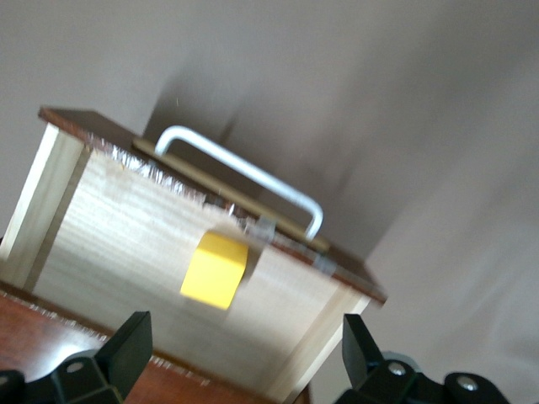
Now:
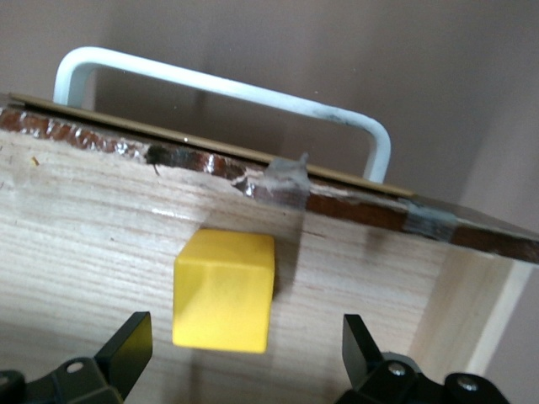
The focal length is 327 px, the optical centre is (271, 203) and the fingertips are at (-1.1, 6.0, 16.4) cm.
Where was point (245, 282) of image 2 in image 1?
[229, 269]
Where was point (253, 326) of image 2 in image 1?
[226, 293]
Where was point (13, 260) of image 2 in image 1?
[88, 217]
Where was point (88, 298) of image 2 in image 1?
[127, 252]
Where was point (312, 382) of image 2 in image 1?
[246, 336]
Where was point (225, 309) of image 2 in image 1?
[213, 280]
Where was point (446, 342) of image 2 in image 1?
[324, 330]
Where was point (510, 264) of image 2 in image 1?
[360, 296]
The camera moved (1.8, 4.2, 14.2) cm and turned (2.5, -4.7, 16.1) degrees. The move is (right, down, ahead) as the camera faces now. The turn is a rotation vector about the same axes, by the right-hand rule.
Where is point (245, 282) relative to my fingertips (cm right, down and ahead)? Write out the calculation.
In image 1: (229, 269)
Lens distortion: small
With the camera's turn undone = (229, 269) rotated by (-2.5, 4.7, -16.1) degrees = (277, 289)
Shift in x = 277 - 245 = 32 px
Pixels from centre = 277 - 271 = 6 px
Depth = (focal length * move right - pixels from centre * move ahead) / shift = (327 * 1.8 - 6 * 14.2) / 32 = (588.6 - 85.2) / 32 = 503.4 / 32 = 15.7 cm
Right of the camera = (x - centre x) * depth / focal length = (245 - 271) * 15.7 / 327 = -1.2 cm
Down from the camera = (y - centre y) * depth / focal length = (282 - 203) * 15.7 / 327 = 3.8 cm
From the fingertips = (right, down, depth) - fingertips = (-1.2, 3.8, 15.7) - (-1.1, 6.0, 16.4) = (-0.1, -2.2, -0.7) cm
Is that point where the fingertips would close? no
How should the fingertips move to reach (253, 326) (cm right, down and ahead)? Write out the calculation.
In image 1: (226, 293)
Lens distortion: small
With the camera's turn undone = (226, 293) rotated by (-2.5, 4.7, -16.1) degrees = (281, 313)
Shift in x = 281 - 253 = 28 px
Pixels from centre = 281 - 271 = 10 px
Depth = (focal length * move right - pixels from centre * move ahead) / shift = (327 * 1.8 - 10 * 14.2) / 28 = (588.6 - 142) / 28 = 446.6 / 28 = 16.0 cm
Right of the camera = (x - centre x) * depth / focal length = (253 - 271) * 16.0 / 327 = -0.9 cm
Down from the camera = (y - centre y) * depth / focal length = (326 - 203) * 16.0 / 327 = 6.0 cm
From the fingertips = (right, down, depth) - fingertips = (-0.9, 6.0, 16.0) - (-1.1, 6.0, 16.4) = (0.2, 0.0, -0.4) cm
Is that point where the fingertips would close? yes
